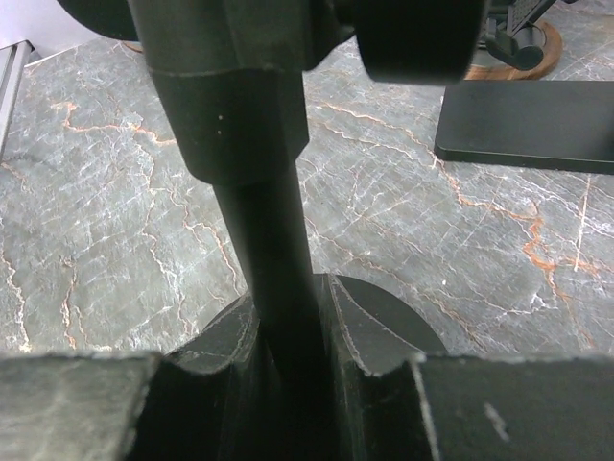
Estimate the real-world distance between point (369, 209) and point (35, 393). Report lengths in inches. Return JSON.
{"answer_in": 7.5}
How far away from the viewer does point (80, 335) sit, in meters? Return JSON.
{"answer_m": 0.199}
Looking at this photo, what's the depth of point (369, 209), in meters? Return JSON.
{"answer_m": 0.210}
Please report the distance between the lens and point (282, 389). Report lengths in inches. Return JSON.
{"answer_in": 4.8}
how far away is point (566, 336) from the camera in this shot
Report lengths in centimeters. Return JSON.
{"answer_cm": 15.2}
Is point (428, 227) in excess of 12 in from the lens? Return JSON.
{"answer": false}
